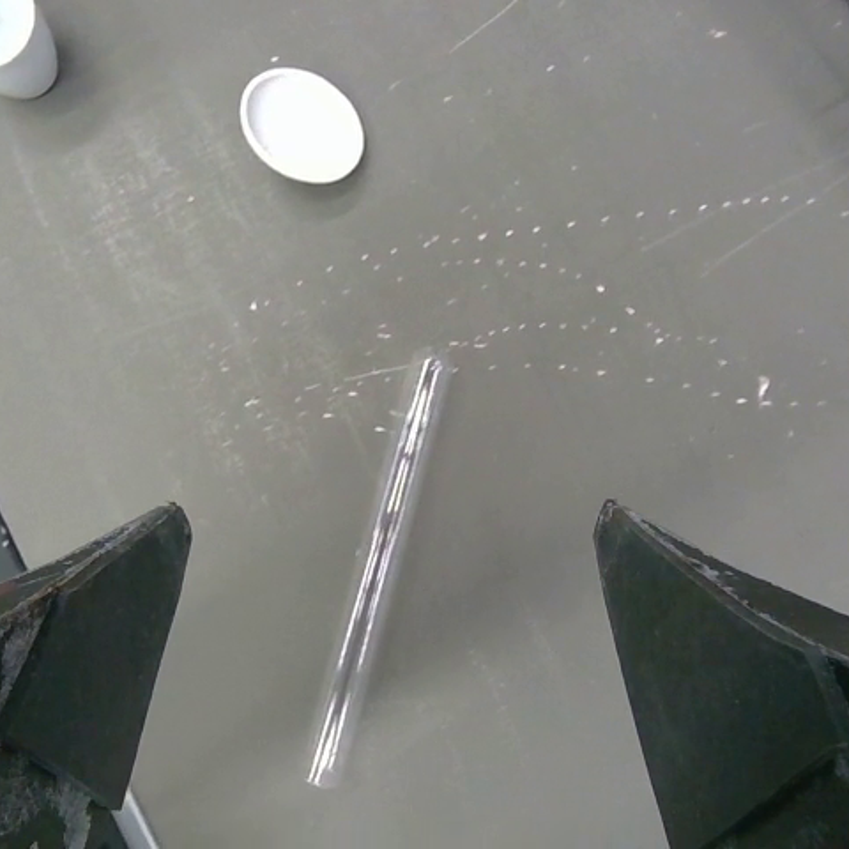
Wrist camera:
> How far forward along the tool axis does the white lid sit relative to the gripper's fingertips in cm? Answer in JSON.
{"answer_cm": 20.6}
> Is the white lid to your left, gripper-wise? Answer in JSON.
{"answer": true}
